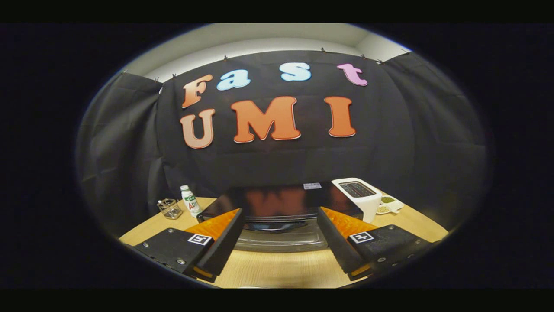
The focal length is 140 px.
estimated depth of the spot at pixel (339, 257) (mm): 74
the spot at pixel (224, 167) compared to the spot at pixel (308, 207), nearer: spot at pixel (308, 207)
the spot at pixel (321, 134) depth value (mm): 709
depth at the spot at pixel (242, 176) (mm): 798
